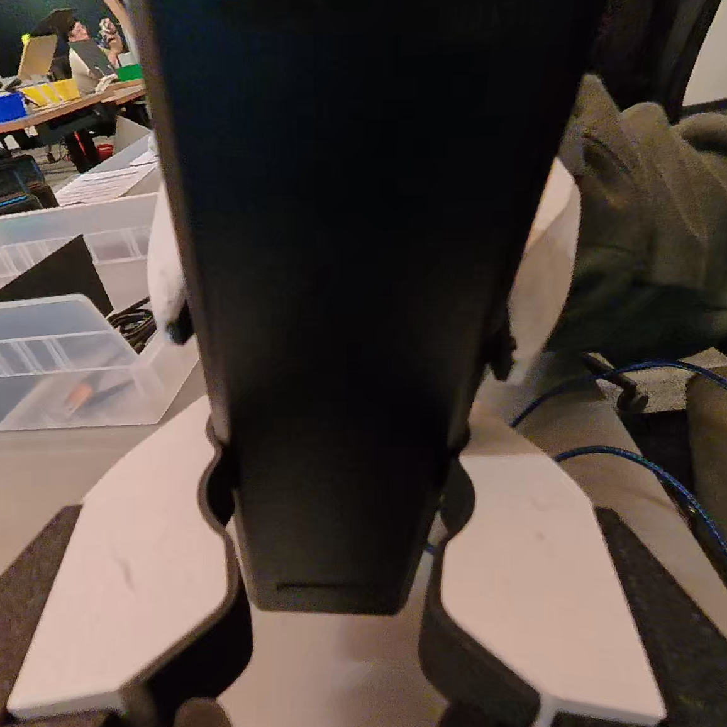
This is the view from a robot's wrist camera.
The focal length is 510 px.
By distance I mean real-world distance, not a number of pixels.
dist the spot at (331, 677) to the spot at (224, 612) - 14.7cm
dist the spot at (102, 606) to the spot at (497, 212) - 7.7cm
dist the spot at (247, 402) to the spot at (207, 313) - 1.9cm
the spot at (331, 677) distance from lens - 18.1cm
the spot at (497, 212) depth (from camera) - 7.3cm
the spot at (224, 612)/the spot at (247, 402) farther from lens - the spot at (247, 402)
camera-to-spot at (102, 606) distance - 6.5cm
the spot at (207, 313) distance from lens - 8.2cm
